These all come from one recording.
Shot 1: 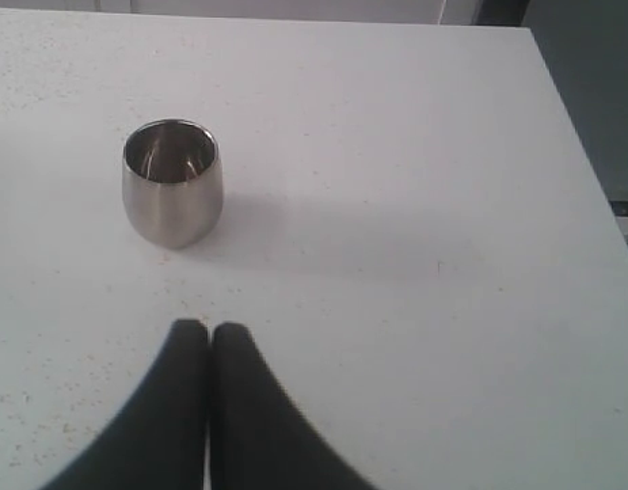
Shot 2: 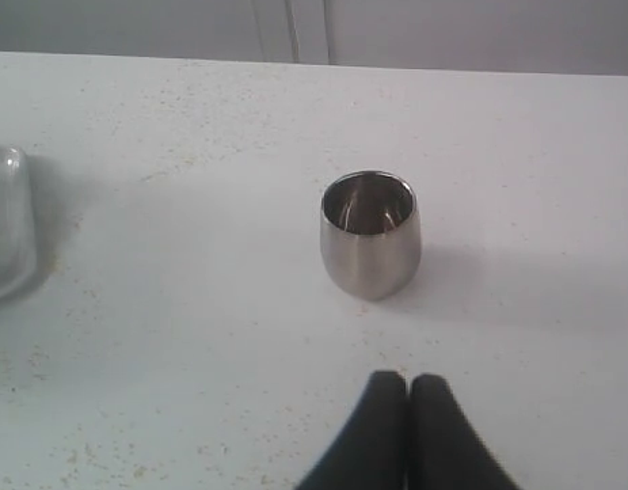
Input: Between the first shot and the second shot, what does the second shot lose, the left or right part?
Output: right
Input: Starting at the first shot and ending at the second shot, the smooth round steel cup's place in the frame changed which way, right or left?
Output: right
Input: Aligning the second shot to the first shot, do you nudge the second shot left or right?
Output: left
